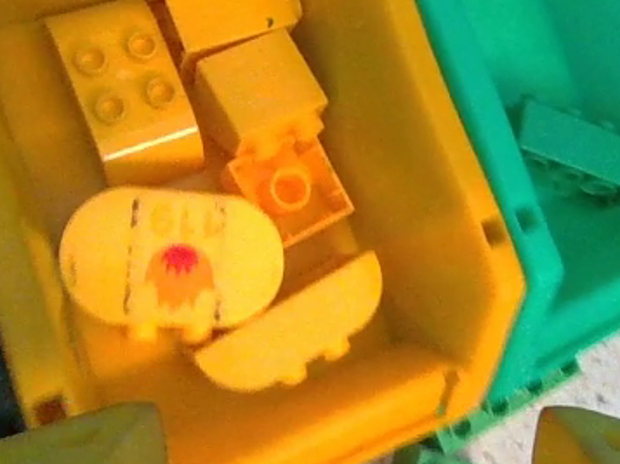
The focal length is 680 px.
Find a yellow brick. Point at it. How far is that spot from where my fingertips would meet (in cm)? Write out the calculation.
Where the fingertips would meet: at (347, 442), depth ≈ 9.3 cm
Yellow brick: at (113, 47), depth ≈ 20.9 cm
Ahead = object depth - fingertip depth = 20.9 - 9.3 = 11.6 cm
Right of the fingertips ≈ -7.1 cm
Down from the fingertips ≈ -7.9 cm
Total distance = √(ahead² + right² + down²) = √(11.6² + (-7.1)² + (-7.9)²) = 15.7 cm
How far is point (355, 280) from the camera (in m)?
0.210
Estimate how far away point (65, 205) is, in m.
0.214
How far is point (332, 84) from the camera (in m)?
0.221
